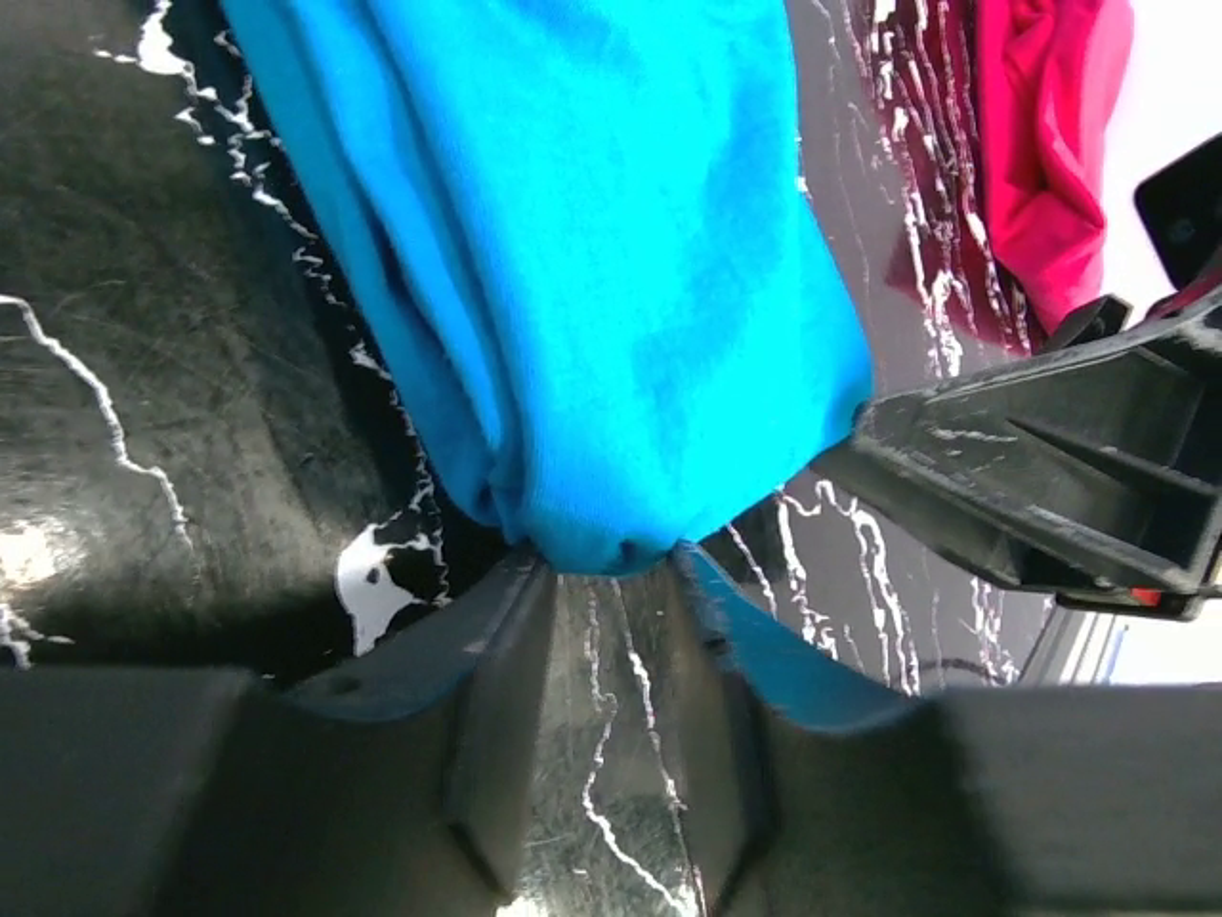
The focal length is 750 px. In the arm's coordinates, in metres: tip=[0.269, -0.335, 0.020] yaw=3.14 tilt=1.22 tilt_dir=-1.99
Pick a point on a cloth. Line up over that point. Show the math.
Cloth: pixel (566, 220)
Spot straight below the gripper: (604, 562)
Error right in the image ~ -0.025 m
Error up in the image ~ 0.059 m
Image right, in the arm's axes = (cos(yaw), sin(yaw)) = (cos(3.14), sin(3.14)) = (-1.000, 0.002)
Image up, in the arm's axes = (-sin(yaw), cos(yaw)) = (-0.002, -1.000)
Move = error right * image right + error up * image up = -0.025 * (-1.000, 0.002) + 0.059 * (-0.002, -1.000) = (0.025, -0.059) m
Target = tip + move = (0.269, -0.335) + (0.025, -0.059) = (0.294, -0.394) m
Length of the move = sqrt(0.025**2 + (-0.059)**2) = 0.064 m
Lined up already (within 0.02 m)? 0.064 >= 0.02, so no
